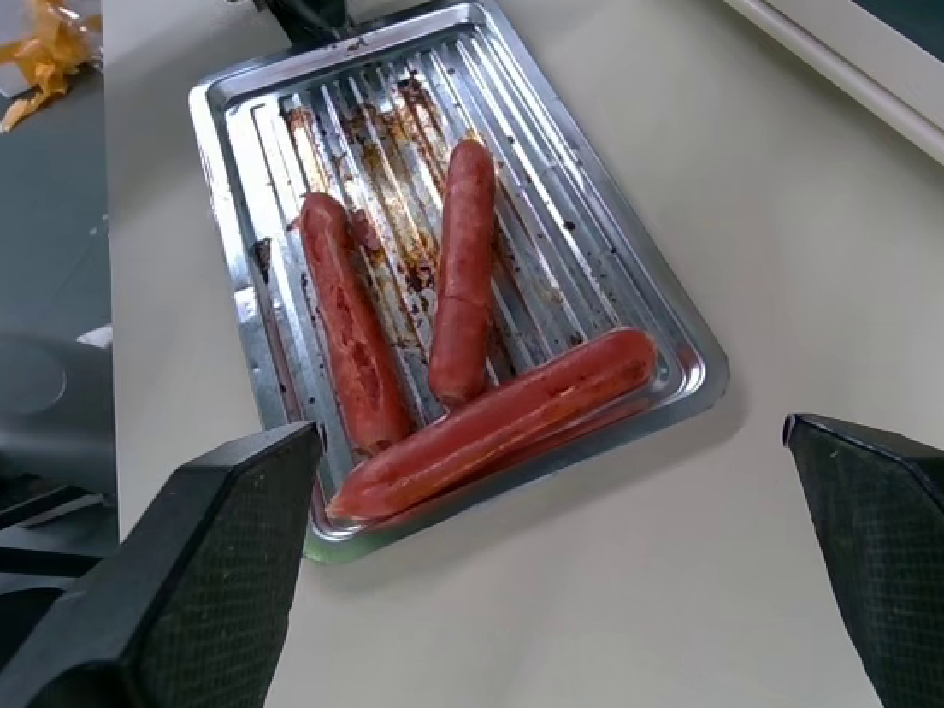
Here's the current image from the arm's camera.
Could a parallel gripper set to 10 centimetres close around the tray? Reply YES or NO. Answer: NO
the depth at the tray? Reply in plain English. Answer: The depth is 29.9 centimetres.
